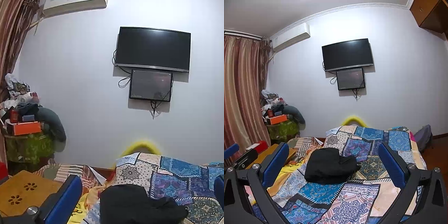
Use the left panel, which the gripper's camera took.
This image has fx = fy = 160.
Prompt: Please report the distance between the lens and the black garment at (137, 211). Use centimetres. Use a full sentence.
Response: The z-distance from the camera to the black garment at (137, 211) is 45.9 centimetres.

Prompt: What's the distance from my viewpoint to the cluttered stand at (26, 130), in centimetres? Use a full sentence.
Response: From where the picture was taken, the cluttered stand at (26, 130) is about 134.0 centimetres away.

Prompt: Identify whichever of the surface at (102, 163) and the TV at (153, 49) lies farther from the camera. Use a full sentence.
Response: Depth comparison of the surface at (102, 163) and the TV at (153, 49): the farther is the surface at (102, 163).

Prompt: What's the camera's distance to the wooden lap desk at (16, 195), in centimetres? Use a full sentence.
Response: The distance from the camera to the wooden lap desk at (16, 195) is 63.2 centimetres.

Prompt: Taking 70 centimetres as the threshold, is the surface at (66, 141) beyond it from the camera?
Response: Yes.

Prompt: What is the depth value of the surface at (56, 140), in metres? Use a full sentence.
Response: Relative to the camera, the surface at (56, 140) sits at a depth of 1.818 metres.

